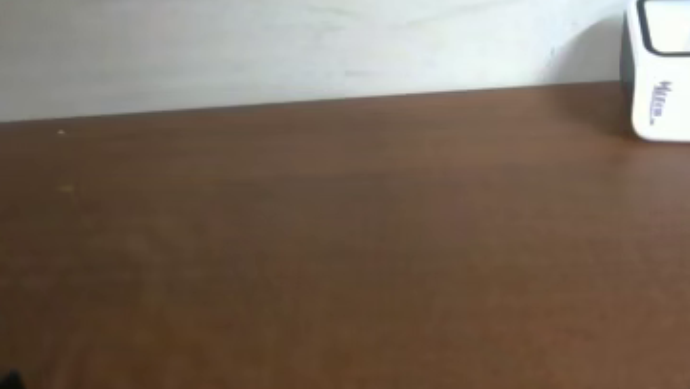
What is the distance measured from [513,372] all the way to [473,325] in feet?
0.12

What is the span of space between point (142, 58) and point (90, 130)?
0.293ft

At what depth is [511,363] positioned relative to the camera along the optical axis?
31.8 centimetres

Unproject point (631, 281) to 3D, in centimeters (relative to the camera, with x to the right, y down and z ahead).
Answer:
(16.7, 5.1, 36.0)

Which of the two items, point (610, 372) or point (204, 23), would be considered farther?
point (204, 23)

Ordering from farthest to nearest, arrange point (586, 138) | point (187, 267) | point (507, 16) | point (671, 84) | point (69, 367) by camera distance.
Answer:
point (507, 16) → point (586, 138) → point (671, 84) → point (187, 267) → point (69, 367)

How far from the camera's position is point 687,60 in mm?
468

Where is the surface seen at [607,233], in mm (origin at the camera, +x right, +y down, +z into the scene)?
(170, 25, 401)

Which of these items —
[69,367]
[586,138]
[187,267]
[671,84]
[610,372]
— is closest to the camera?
[610,372]

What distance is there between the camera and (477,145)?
20.28 inches

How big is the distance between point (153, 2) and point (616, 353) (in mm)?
502

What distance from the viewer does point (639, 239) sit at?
391 millimetres

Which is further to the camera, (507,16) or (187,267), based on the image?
(507,16)

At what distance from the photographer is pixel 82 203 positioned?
0.50 m

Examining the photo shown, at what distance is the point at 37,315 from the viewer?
0.38 metres

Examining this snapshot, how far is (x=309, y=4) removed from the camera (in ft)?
1.92

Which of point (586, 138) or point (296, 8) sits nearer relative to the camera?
point (586, 138)

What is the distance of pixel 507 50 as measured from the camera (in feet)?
1.95

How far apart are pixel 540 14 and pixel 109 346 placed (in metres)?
0.46

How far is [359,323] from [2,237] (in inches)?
11.54

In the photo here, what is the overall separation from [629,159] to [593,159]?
2.7cm

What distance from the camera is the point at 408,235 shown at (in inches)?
16.53

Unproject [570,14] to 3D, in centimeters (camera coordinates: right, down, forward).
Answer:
(21.1, -16.8, 57.2)
